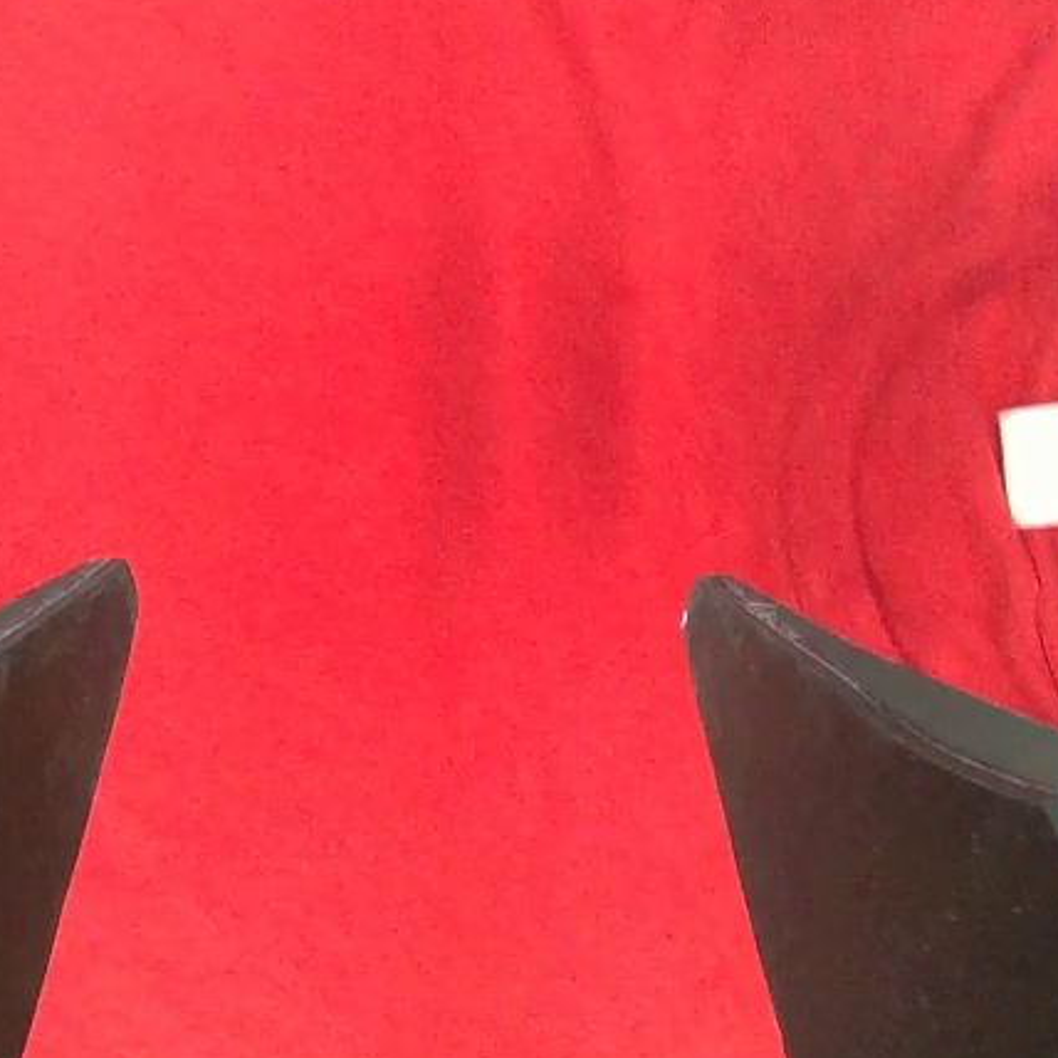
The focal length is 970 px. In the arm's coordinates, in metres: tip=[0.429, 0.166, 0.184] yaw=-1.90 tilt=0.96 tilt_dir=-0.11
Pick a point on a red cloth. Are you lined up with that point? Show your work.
Red cloth: pixel (431, 270)
Where the gripper would land if lowered vertically: (561, 562)
Offset right in the picture ≈ -0.041 m
Offset up in the picture ≈ 0.094 m
Picture right, in the arm's axes = (cos(yaw), sin(yaw)) = (cos(-1.90), sin(-1.90)) = (-0.323, -0.946)
Picture up, in the arm's axes = (-sin(yaw), cos(yaw)) = (0.946, -0.323)
Move = offset right × picture right + offset up × picture up = -0.041 × (-0.323, -0.946) + 0.094 × (0.946, -0.323) = (0.102, 0.008) m
New position = tip + move = (0.429, 0.166) + (0.102, 0.008) = (0.531, 0.174) m
Length of the move = √(0.102² + 0.008²) = 0.102 m
Lined up (within 0.02 m)? 0.102 ≥ 0.02, so no
